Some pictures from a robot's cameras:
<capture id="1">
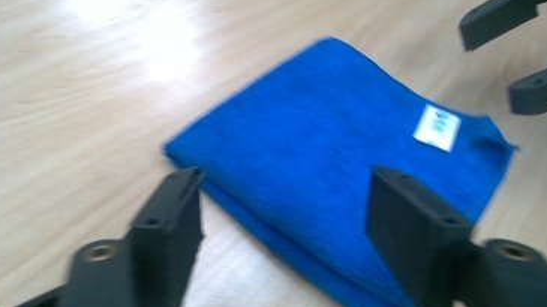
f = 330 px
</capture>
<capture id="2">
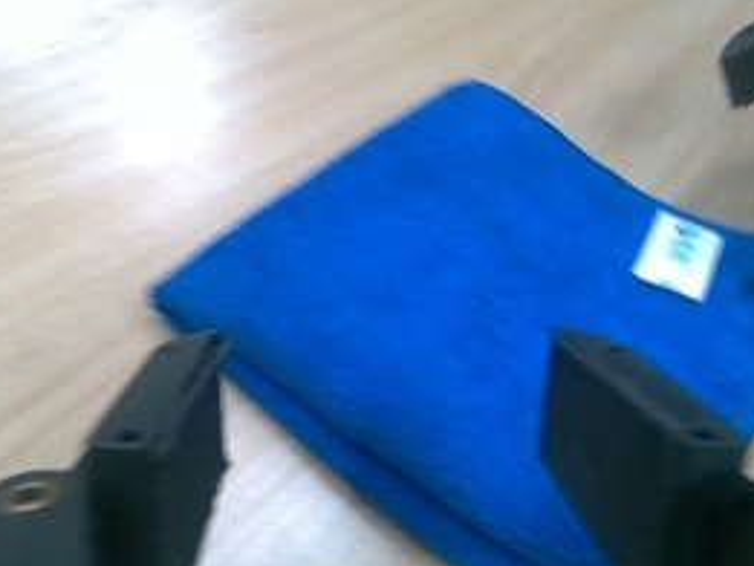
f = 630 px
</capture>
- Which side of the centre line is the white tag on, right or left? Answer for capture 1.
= right
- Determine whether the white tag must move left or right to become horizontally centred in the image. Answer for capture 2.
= left
